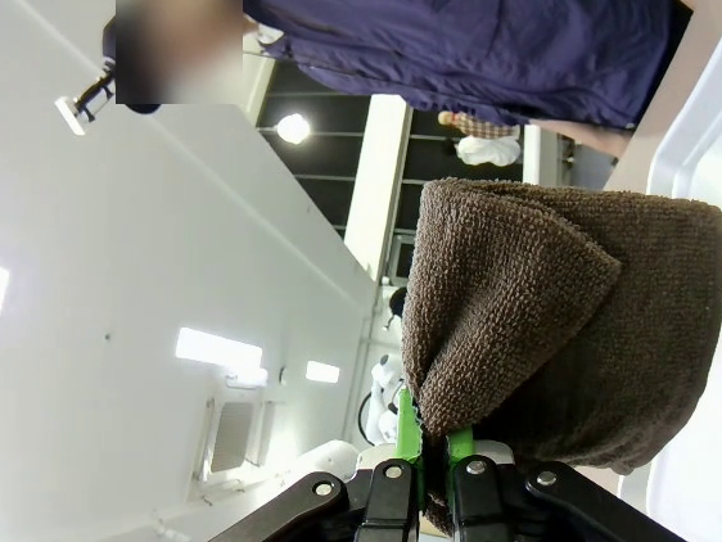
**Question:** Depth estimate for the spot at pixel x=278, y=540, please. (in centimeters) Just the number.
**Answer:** 8.1

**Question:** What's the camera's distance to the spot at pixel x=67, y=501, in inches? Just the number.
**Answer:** 64.5

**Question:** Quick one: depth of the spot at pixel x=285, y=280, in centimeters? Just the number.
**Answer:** 371.3

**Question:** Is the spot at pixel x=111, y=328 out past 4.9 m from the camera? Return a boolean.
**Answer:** false

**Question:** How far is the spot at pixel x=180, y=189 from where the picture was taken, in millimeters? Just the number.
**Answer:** 2437

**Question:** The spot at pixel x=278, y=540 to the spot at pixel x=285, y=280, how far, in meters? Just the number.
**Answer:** 3.679

